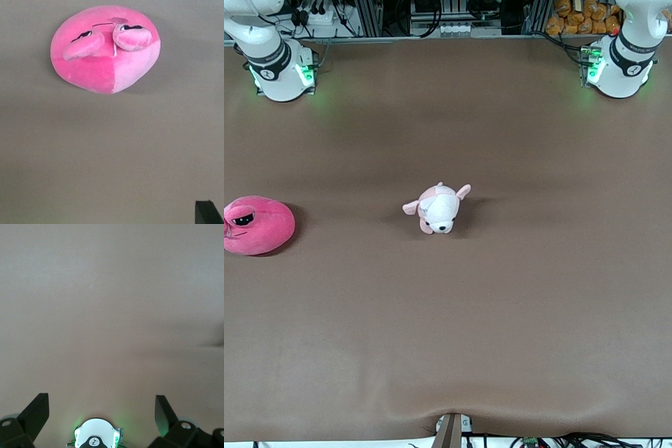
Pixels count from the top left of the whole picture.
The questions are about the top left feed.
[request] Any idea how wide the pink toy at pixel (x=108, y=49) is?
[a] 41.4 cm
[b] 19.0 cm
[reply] [b] 19.0 cm
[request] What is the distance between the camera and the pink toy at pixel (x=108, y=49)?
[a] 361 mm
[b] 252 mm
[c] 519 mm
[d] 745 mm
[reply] [c] 519 mm
